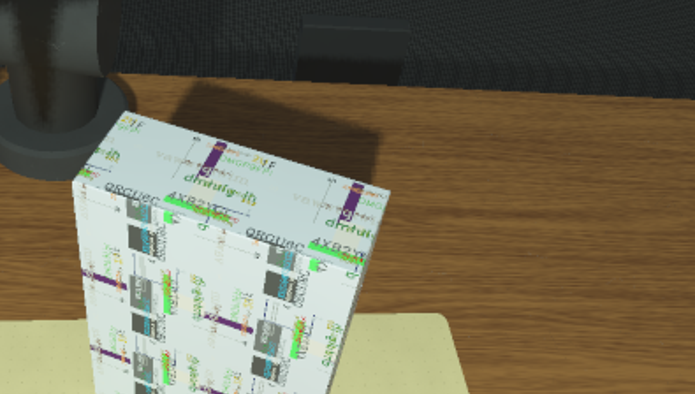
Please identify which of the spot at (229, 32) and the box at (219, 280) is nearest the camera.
the box at (219, 280)
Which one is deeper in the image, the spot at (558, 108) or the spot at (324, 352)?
the spot at (558, 108)
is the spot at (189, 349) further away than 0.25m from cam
yes
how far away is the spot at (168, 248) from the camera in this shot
0.427m
